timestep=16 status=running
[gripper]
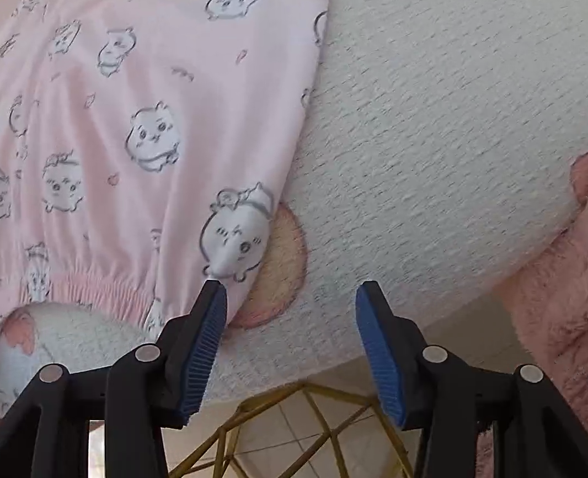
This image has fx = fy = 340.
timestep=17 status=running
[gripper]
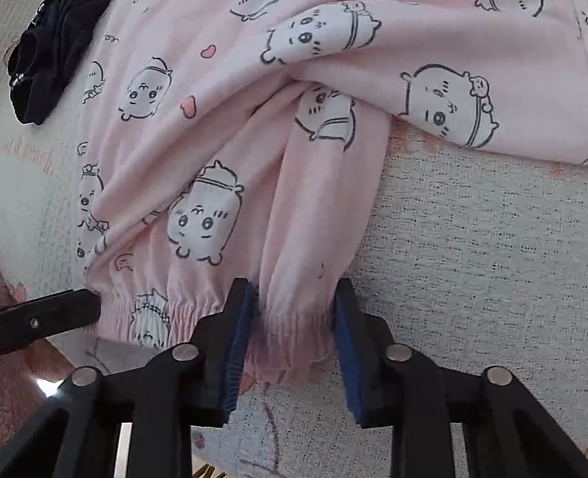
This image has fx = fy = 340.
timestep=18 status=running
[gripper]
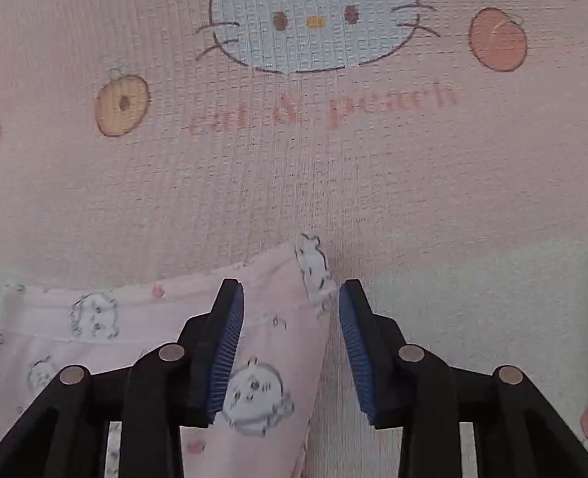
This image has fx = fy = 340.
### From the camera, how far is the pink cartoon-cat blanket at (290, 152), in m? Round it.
Approx. 0.23 m

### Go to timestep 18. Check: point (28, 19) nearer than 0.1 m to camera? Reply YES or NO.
NO

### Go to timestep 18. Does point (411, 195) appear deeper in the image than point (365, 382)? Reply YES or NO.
YES

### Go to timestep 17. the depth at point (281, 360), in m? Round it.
Approx. 0.12 m

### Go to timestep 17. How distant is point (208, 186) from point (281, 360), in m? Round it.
Approx. 0.08 m

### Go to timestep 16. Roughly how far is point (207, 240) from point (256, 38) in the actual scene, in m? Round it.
Approx. 0.11 m

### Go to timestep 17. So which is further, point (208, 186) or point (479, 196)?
Point (208, 186)

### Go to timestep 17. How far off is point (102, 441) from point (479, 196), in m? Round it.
Approx. 0.13 m

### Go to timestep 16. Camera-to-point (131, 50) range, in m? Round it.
Approx. 0.19 m

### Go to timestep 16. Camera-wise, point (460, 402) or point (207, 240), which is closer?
Point (460, 402)

